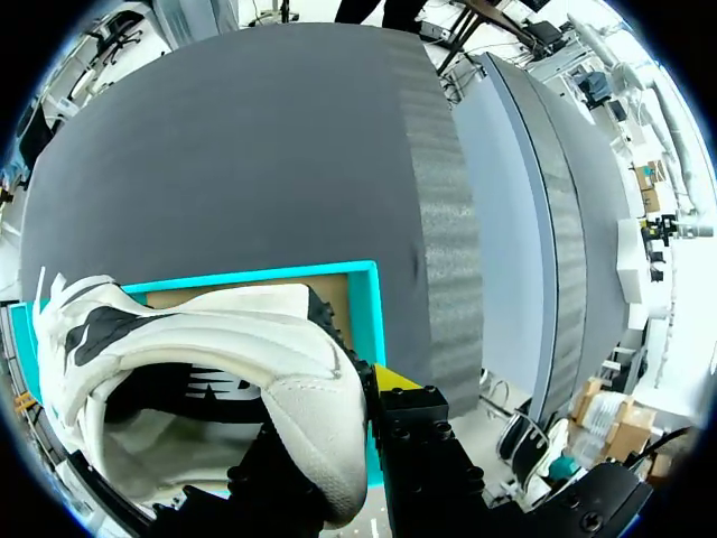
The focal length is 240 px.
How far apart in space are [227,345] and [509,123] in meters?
0.851

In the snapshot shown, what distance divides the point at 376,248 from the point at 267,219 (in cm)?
17.4

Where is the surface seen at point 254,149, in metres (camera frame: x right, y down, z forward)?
(-0.168, -0.207, 0.326)

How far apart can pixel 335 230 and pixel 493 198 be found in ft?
2.056

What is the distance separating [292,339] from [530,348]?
0.775 meters

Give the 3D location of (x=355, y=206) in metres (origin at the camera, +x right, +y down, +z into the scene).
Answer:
(-0.002, -0.106, 0.357)

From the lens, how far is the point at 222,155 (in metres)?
0.315

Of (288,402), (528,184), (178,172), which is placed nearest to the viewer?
(288,402)

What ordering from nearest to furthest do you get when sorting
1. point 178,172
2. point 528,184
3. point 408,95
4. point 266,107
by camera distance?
point 178,172, point 266,107, point 408,95, point 528,184

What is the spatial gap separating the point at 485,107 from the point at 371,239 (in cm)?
72.2

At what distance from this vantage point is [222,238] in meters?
0.318

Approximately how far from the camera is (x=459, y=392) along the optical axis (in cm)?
40.1

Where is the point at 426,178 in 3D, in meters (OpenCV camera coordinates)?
(0.123, -0.171, 0.384)

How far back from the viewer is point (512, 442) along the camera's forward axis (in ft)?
2.262

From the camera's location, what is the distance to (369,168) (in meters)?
0.362

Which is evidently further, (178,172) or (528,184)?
(528,184)

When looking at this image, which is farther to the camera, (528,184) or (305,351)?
(528,184)

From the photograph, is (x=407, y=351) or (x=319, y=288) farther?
(x=407, y=351)

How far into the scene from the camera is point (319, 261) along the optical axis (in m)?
0.347

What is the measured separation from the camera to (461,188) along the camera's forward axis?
0.400 meters

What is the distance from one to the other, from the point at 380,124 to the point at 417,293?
0.307 meters

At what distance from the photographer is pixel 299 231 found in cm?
34.1

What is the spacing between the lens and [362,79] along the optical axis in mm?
361
